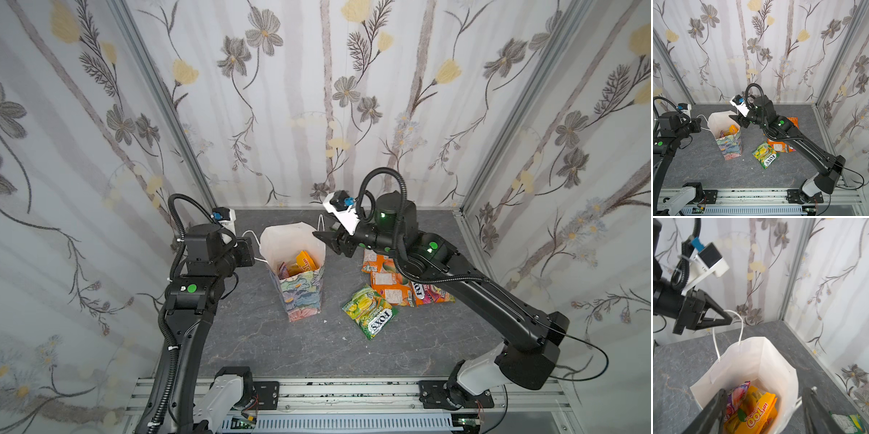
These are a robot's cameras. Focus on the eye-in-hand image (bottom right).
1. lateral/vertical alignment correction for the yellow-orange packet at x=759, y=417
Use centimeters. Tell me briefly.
0.7 centimetres to the left and 25.6 centimetres down should do it.
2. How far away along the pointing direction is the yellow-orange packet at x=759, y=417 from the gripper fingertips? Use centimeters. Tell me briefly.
Estimated 12.4 centimetres.
